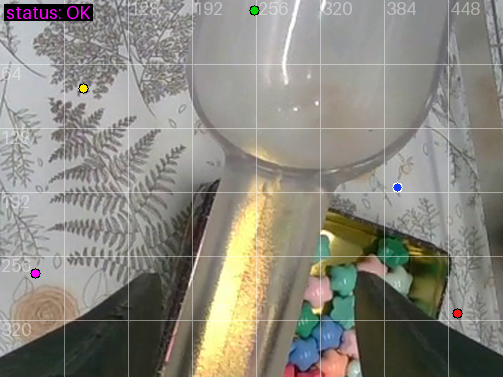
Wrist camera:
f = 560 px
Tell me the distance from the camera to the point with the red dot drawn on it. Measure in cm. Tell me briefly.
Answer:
I'd say 43.1cm.
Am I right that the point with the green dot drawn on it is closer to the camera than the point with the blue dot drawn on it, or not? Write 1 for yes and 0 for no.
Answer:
1
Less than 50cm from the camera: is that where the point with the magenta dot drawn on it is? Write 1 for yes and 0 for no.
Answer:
1
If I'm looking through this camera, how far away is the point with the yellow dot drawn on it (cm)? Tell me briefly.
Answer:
Estimated at 36.5cm.
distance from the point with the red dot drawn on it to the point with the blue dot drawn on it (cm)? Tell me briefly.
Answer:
Straight line: 11.0cm.
